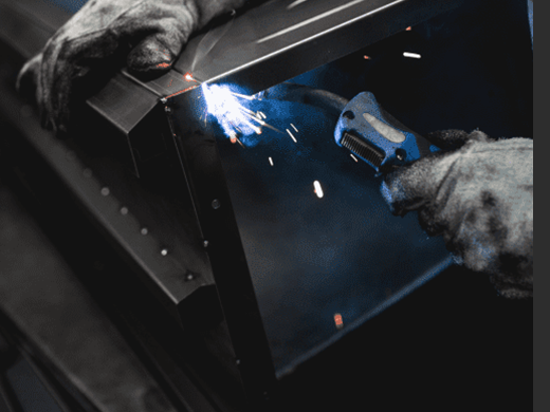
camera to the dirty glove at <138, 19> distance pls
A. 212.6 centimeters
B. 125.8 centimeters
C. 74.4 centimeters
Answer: C
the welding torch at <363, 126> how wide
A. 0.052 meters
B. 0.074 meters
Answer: A
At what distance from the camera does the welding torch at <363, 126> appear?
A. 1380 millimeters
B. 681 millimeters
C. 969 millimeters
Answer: B
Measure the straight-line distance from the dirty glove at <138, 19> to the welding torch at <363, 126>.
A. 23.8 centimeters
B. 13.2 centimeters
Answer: A
